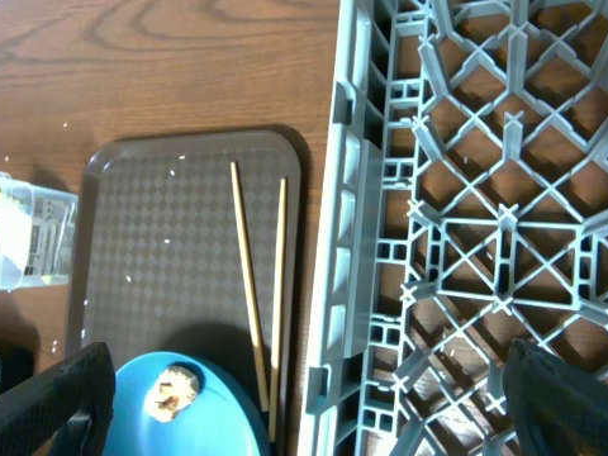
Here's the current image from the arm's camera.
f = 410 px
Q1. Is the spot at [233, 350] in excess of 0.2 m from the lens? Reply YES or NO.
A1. YES

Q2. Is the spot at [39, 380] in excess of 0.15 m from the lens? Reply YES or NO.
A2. NO

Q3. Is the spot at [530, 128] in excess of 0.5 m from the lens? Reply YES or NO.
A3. NO

